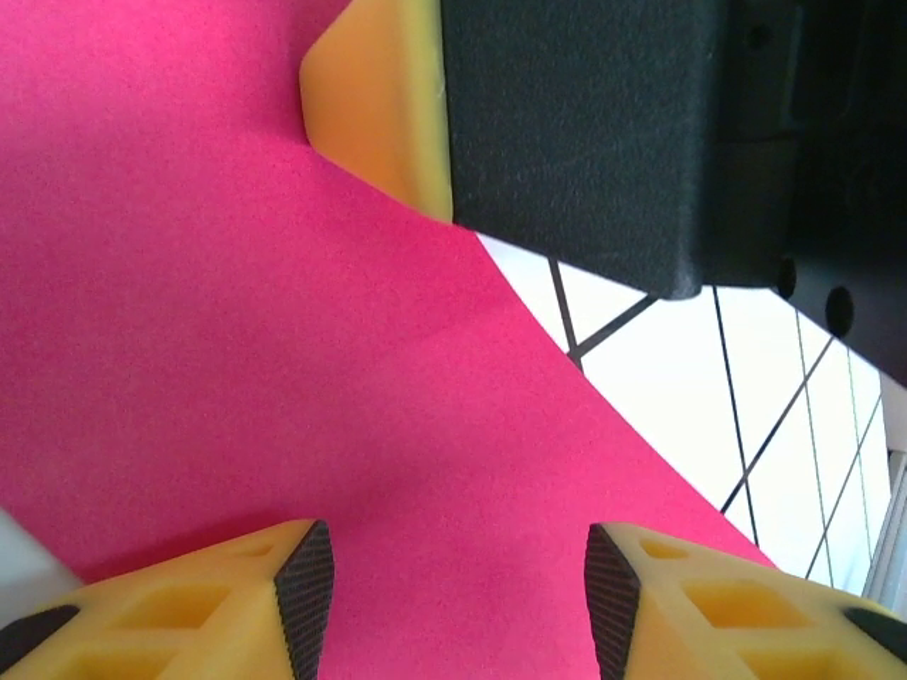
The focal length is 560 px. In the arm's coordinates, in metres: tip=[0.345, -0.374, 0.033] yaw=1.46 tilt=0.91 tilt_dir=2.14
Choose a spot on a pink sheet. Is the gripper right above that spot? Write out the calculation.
Pink sheet: at (247, 346)
Going straight down, the gripper lands at: (375, 521)
Offset right in the image ≈ -0.028 m
Offset up in the image ≈ 0.033 m
Image right, in the arm's axes = (cos(yaw), sin(yaw)) = (cos(1.46), sin(1.46)) = (0.111, 0.994)
Image up, in the arm's axes = (-sin(yaw), cos(yaw)) = (-0.994, 0.111)
Move = offset right × image right + offset up × image up = -0.028 × (0.111, 0.994) + 0.033 × (-0.994, 0.111) = (-0.036, -0.024) m
Target = tip + move = (0.345, -0.374) + (-0.036, -0.024) = (0.309, -0.398) m
Length of the move = √((-0.036)² + (-0.024)²) = 0.043 m
Lined up (within 0.02 m)? 0.043 ≥ 0.02, so no
